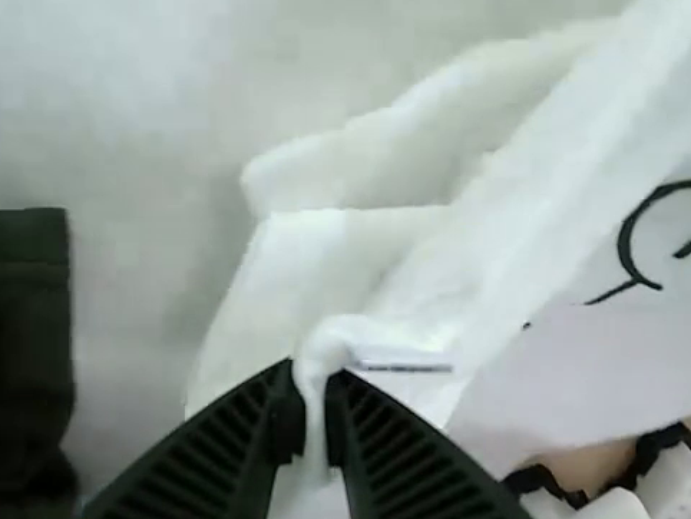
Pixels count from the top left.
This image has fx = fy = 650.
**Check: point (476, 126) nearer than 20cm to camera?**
Yes.

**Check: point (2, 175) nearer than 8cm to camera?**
No.

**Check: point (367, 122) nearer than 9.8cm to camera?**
No.

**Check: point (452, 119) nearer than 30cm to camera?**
Yes.

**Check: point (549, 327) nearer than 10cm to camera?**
No.

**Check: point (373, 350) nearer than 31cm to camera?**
Yes.

